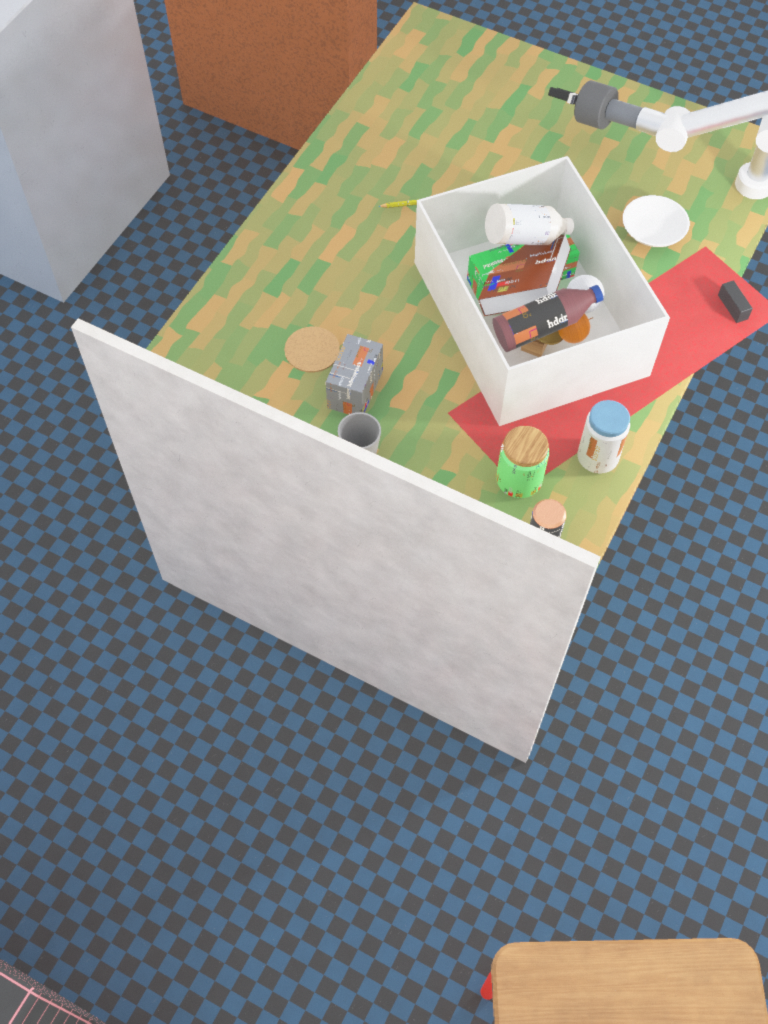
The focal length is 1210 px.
camera to the bowl located at (656,221) distance pls
A rough figure will do.
approx. 2.4 m
Depth of the bottle located at (525,224) from the viewer? A rough figure will do.
approx. 2.1 m
Distance of the box located at (354,375) from the lens? A rough figure will do.
approx. 2.1 m
Which one is less deep in the scene, the spot at (762,85) or the spot at (461,630)?
the spot at (461,630)
how far away is the block located at (735,301) from the camera in this shot
A rough figure will do.
approx. 2.2 m
At what distance from the camera does the spot at (542,304) appear? A rough figure will do.
approx. 2.0 m
